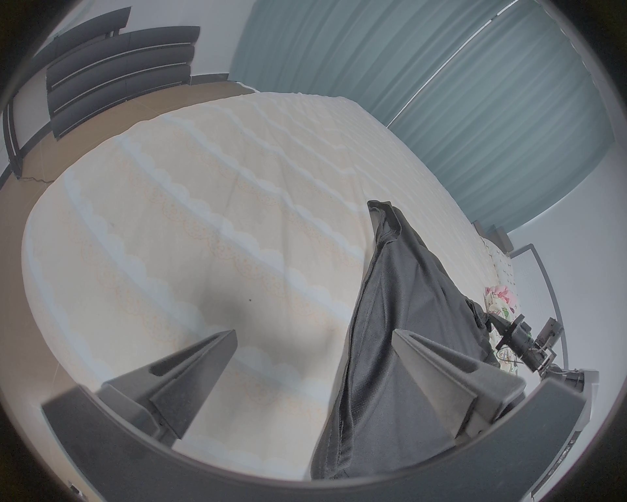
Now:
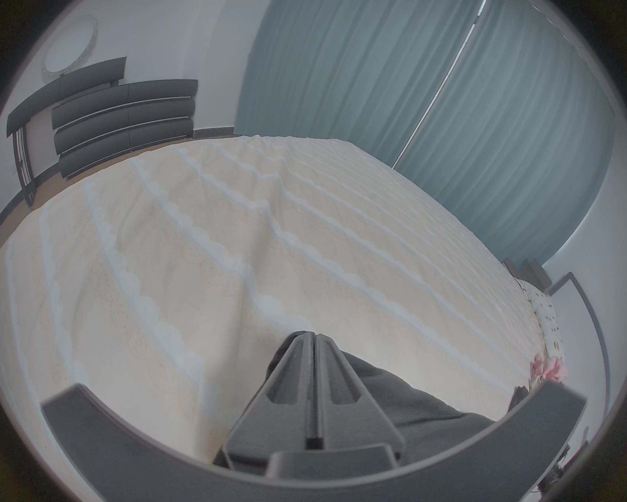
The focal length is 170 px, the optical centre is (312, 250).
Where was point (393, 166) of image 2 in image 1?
[387, 125]
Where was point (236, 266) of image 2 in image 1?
[347, 173]
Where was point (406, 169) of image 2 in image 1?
[399, 129]
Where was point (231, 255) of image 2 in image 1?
[342, 168]
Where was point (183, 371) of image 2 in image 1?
[349, 206]
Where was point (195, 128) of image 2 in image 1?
[192, 75]
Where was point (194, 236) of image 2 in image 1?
[322, 157]
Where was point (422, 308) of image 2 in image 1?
[415, 211]
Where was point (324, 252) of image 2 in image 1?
[373, 175]
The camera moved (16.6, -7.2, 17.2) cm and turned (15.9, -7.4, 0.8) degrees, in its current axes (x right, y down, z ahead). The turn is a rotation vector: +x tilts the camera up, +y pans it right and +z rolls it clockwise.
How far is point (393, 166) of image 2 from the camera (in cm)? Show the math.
Match in image 1: (387, 125)
Lens distortion: too large to triangulate
Estimated depth ≈ 111.6 cm
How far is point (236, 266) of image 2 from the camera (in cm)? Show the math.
Match in image 1: (347, 173)
Lens distortion: small
Without the rotation = (347, 173) rotated by (-15.9, 7.4, -0.8) degrees = (366, 223)
Parallax in x = 366 - 236 = 130 px
Pixels from centre = 366 - 312 = 54 px
Depth = (focal length · move right - pixels from centre · move ahead) / parallax = (170 · 16.6 - 54 · 17.2) / 130 = (2822 - 928.8) / 130 = 1893.2 / 130 = 14.6 cm
